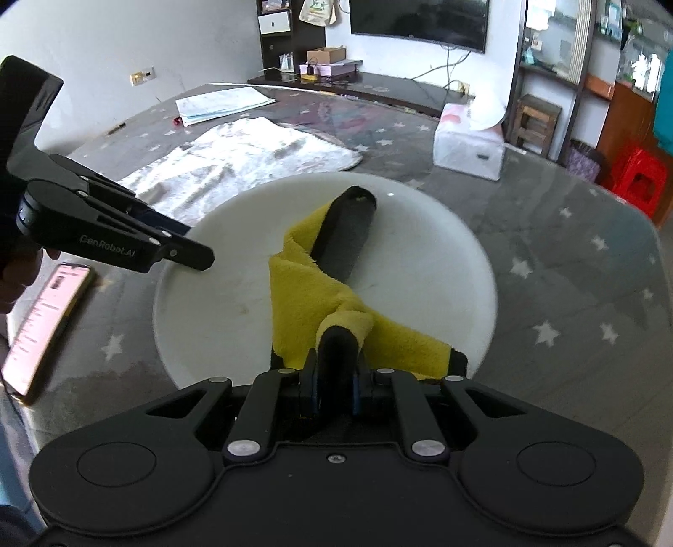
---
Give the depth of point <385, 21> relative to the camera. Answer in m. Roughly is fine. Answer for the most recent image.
1.7 meters
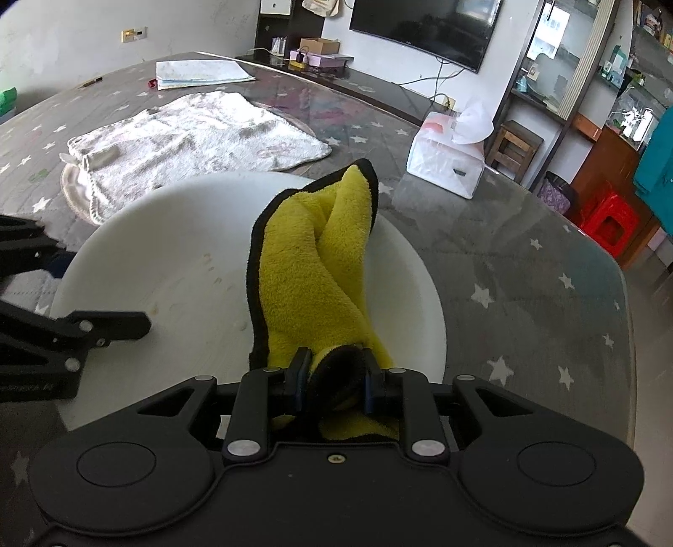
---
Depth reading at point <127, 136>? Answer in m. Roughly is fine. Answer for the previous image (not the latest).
0.6 meters
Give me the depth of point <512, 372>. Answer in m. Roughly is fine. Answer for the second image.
0.2 meters
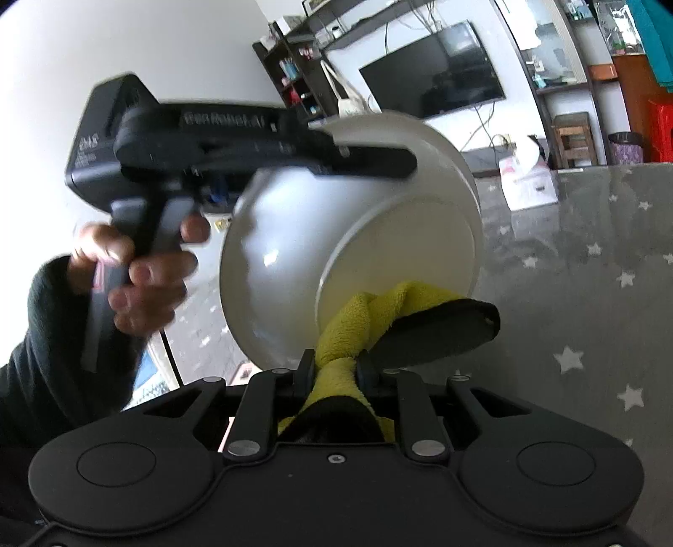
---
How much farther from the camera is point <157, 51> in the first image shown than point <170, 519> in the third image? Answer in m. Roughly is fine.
1.4 meters
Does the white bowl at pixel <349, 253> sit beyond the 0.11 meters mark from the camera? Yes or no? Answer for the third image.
Yes
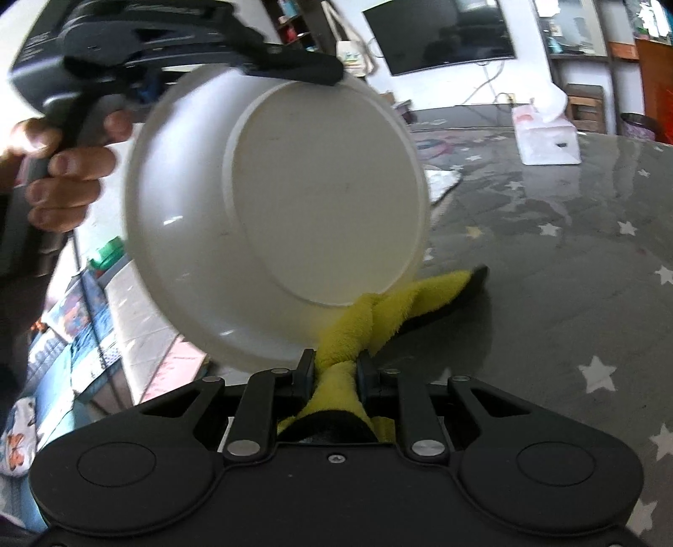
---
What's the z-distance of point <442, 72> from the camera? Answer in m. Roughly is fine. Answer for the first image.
1.8 meters
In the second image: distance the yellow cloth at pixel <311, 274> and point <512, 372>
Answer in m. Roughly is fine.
0.2 meters
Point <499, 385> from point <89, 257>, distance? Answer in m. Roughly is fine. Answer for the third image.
0.3 meters
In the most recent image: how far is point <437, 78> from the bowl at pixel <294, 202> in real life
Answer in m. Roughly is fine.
2.6 meters
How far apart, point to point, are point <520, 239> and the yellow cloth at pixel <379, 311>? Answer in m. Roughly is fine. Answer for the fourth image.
0.2 meters
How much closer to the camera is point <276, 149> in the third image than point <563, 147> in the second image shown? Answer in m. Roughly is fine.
1.4 meters
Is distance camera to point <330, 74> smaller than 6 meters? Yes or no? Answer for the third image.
Yes
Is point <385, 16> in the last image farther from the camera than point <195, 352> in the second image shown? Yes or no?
Yes
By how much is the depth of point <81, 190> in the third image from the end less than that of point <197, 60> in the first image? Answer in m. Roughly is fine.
1.5 meters
